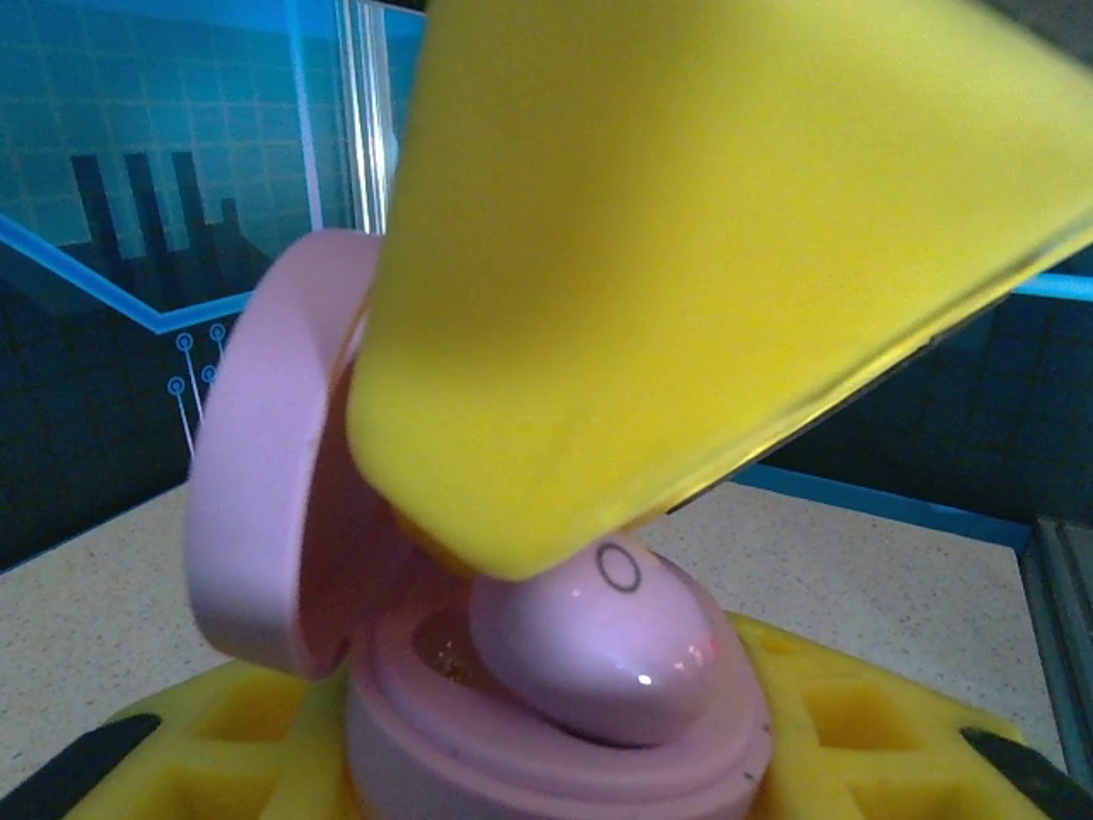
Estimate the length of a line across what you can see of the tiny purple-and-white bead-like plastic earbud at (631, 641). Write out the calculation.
Actual span: about 1.6 cm
Endpoints: (501, 681), (707, 619)
Span in the image = sqrt((707 - 501)^2 + (681 - 619)^2) = 215 px
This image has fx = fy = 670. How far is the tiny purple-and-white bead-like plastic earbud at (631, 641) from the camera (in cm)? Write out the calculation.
Distance from the camera = focal length * actual span / span in the image = 670 * 1.6 / 215 = 5.0 cm
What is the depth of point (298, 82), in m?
0.688
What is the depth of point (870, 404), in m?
0.626
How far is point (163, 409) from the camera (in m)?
0.632
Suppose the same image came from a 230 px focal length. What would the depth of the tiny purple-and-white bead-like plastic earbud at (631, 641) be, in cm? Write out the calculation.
Distance from the camera = focal length * actual span / span in the image = 230 * 1.6 / 215 = 1.7 cm
